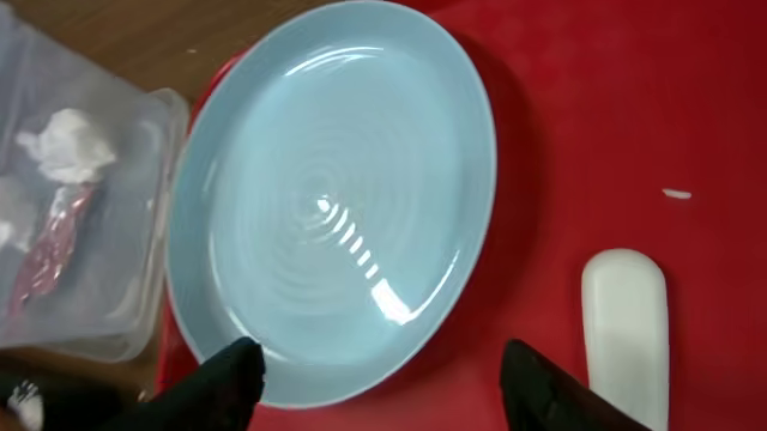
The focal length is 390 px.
(1) To get to the spoon at (624,317), must the tissue at (66,137) move right or left in the picture?
Solution: right
(2) With the tissue at (66,137) as the destination, does the spoon at (624,317) travel closer to the camera or farther from the camera?
Solution: farther
(3) Toward the tissue at (66,137) in the image: is the spoon at (624,317) moved up or down?
Solution: up
